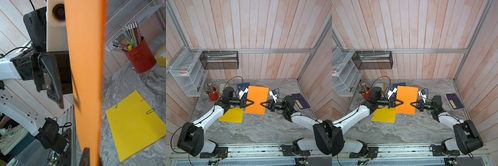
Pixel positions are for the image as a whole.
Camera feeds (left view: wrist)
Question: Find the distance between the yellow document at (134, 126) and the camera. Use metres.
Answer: It's 0.370 metres away.

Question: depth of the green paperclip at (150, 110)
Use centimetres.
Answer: 37.2 centimetres.

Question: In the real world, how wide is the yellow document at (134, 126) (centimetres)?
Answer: That'd be about 15.0 centimetres.

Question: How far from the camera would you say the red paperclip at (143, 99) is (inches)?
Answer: About 16.6 inches.

